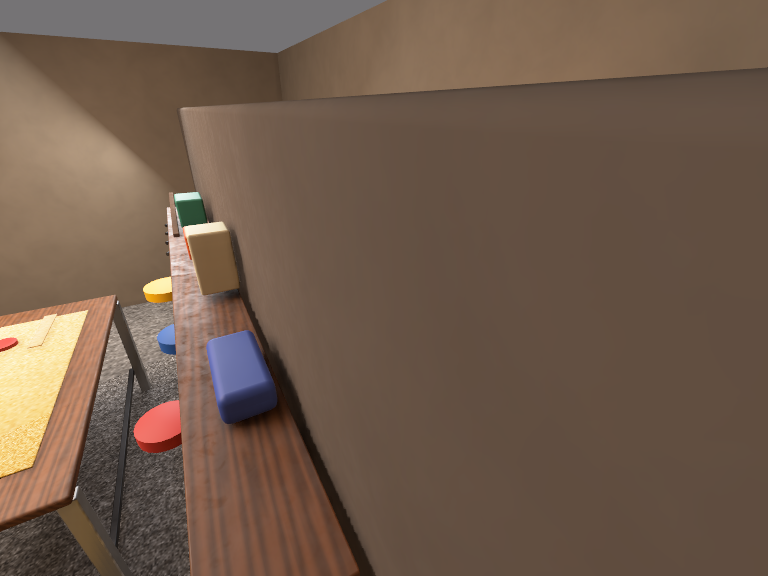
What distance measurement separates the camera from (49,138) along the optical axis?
9.774 ft

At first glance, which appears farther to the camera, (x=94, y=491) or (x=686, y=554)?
(x=94, y=491)

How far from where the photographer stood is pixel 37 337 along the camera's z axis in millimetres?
1883

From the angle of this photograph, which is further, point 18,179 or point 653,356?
point 18,179

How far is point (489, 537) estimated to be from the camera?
23.5cm

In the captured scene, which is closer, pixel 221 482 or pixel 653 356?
pixel 653 356

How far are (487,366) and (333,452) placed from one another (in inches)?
19.13

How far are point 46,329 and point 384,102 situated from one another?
8.401 ft

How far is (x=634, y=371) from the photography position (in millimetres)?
128

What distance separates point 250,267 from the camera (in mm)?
1030

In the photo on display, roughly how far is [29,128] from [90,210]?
2.398 ft

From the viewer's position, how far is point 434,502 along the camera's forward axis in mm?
297

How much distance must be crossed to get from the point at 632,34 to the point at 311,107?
3.519ft

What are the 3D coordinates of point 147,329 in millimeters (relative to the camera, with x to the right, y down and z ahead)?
(-2271, 398, 3379)

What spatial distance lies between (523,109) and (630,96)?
0.040 m

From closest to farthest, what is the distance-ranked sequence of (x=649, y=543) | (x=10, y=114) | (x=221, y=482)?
(x=649, y=543), (x=221, y=482), (x=10, y=114)

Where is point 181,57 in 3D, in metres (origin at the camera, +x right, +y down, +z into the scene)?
(-1.837, -2.091, 3.193)

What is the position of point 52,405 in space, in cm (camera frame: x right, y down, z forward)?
(-137.7, 48.8, 146.2)

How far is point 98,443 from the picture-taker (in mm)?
2225

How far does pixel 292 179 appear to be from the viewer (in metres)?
0.455

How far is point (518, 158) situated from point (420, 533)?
34.8 centimetres

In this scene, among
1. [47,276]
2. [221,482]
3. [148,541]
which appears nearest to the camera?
[221,482]

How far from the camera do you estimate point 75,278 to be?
3451 mm
